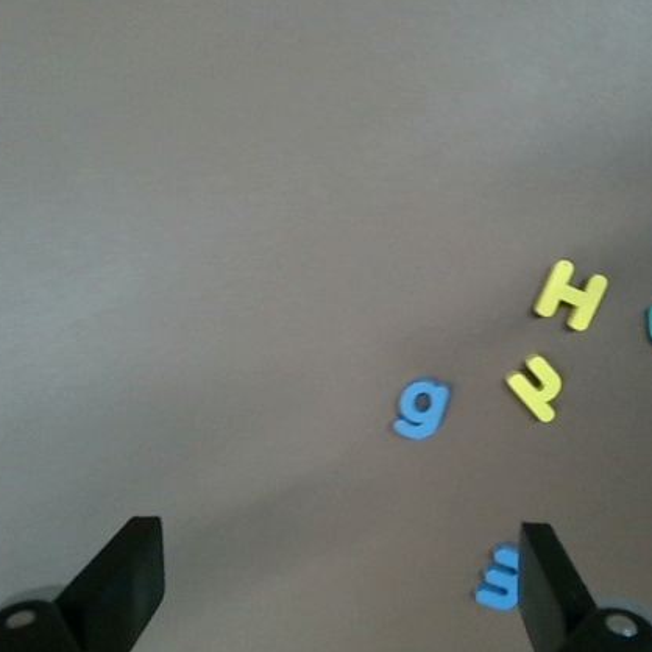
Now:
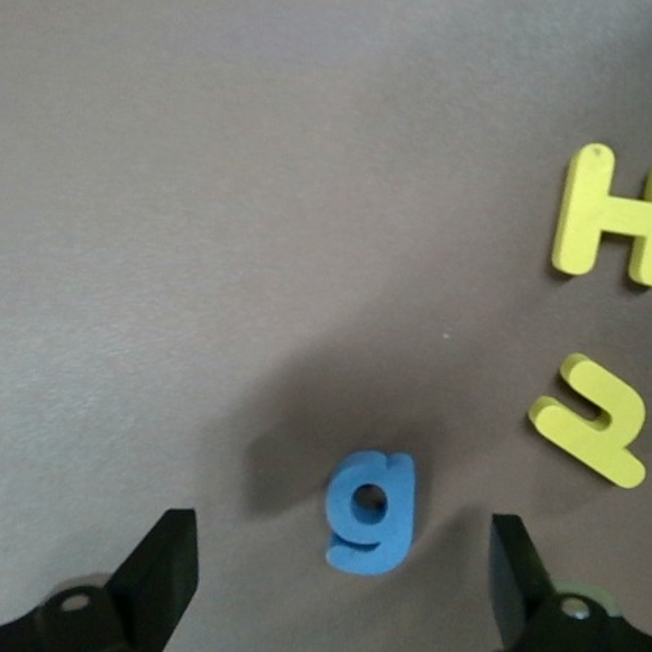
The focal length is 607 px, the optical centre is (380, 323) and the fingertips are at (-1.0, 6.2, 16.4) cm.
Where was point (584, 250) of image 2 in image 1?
[550, 306]
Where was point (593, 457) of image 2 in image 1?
[531, 403]
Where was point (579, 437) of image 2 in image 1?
[527, 392]
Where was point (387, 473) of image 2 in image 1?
[434, 389]
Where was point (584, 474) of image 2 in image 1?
[525, 411]
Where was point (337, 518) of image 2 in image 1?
[405, 406]
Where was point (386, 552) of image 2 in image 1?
[424, 428]
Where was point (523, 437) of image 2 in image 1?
[501, 387]
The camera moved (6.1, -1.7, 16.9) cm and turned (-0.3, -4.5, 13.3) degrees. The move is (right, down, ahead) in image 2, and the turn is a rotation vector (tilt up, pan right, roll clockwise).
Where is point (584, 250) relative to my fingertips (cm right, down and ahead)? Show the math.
Match in image 1: (550, 306)
Lens distortion: small
With the camera's turn undone = (550, 306) rotated by (0.3, 4.5, -13.3) degrees = (593, 257)
Parallax in x = 593 - 584 = 9 px, too small to triangulate
Depth by eye ~ 14.8 cm
Right of the camera = (x - centre x) * depth / focal length = (584 - 380) * 14.8 / 607 = 5.0 cm
Down from the camera = (y - centre y) * depth / focal length = (250 - 323) * 14.8 / 607 = -1.8 cm
From the fingertips = (right, down, depth) - fingertips = (5.0, -1.8, 14.8) - (-1.0, 6.2, 16.4) = (6.0, -8.0, -1.6) cm
If I closed now, would that point be between the fingertips? no
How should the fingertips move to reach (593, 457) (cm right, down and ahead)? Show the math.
Match in image 1: (531, 403)
Lens distortion: small
With the camera's turn undone = (531, 403) rotated by (0.3, 4.5, -13.3) degrees = (597, 358)
Parallax in y = 358 - 457 = -99 px
Pixels from centre = 358 - 323 = 35 px
Depth = (focal length * move down - pixels from centre * move ahead) / parallax = (607 * (-1.7) - 35 * 16.9) / (-99) = (-1031.9 - 591.5) / (-99) = -1623.4 / (-99) = 16.4 cm
Right of the camera = (x - centre x) * depth / focal length = (593 - 380) * 16.4 / 607 = 5.8 cm
Down from the camera = (y - centre y) * depth / focal length = (457 - 323) * 16.4 / 607 = 3.6 cm
From the fingertips = (right, down, depth) - fingertips = (5.8, 3.6, 16.4) - (-1.0, 6.2, 16.4) = (6.8, -2.6, 0.0) cm
If I closed now, would that point be between the fingertips? no
